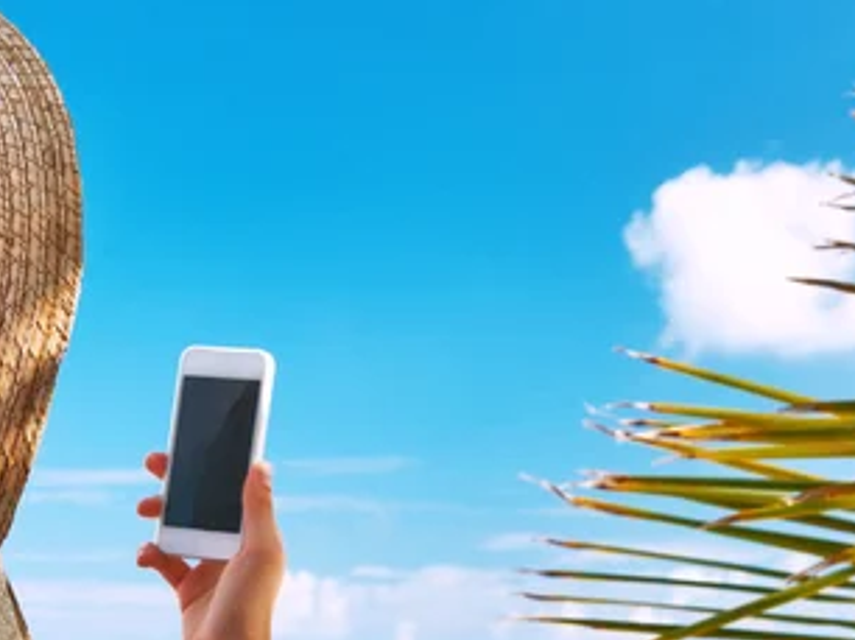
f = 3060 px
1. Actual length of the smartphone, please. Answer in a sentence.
From one end to the other, the smartphone is roughly 0.4 feet.
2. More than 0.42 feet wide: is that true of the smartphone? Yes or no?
no
